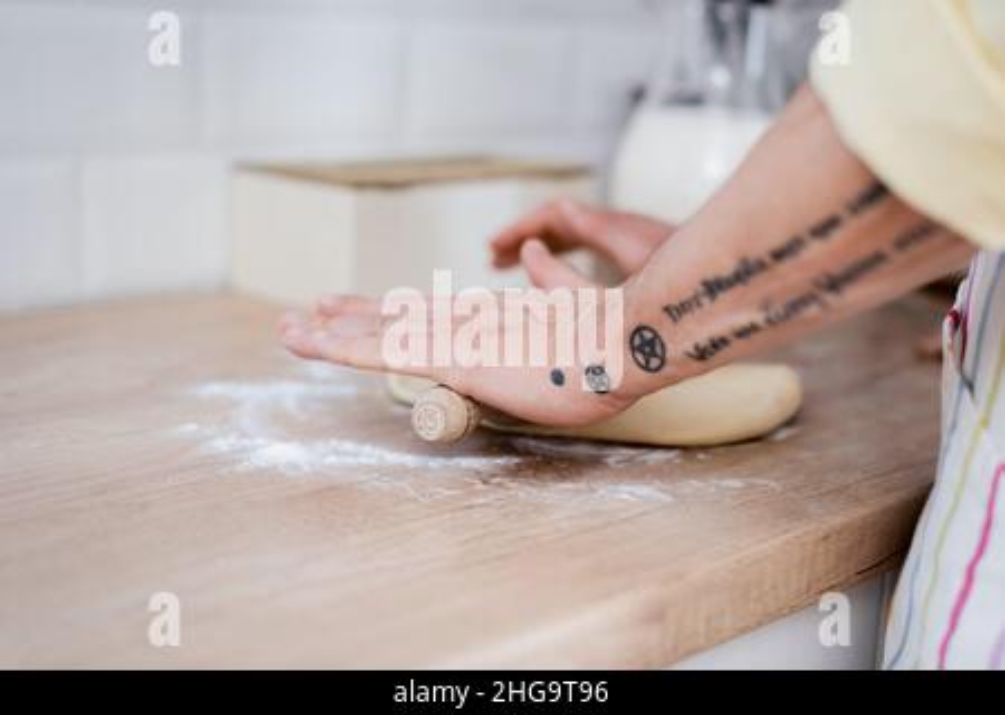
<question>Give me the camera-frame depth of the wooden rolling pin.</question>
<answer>38.8 inches</answer>
